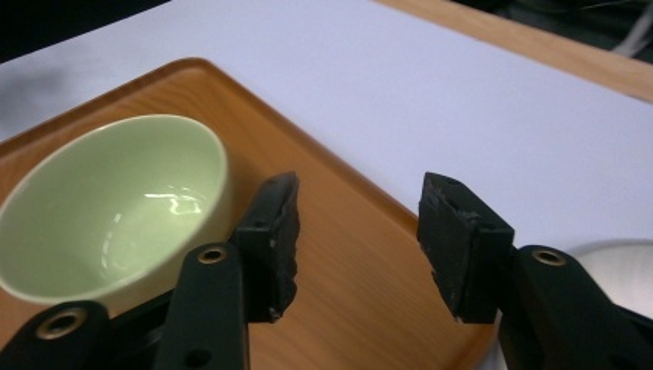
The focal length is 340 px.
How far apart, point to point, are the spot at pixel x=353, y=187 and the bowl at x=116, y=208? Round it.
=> Approx. 17 cm
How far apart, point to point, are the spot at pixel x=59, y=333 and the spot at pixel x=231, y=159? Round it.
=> Approx. 23 cm
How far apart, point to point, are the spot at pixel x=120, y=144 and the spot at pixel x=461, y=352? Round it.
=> Approx. 24 cm
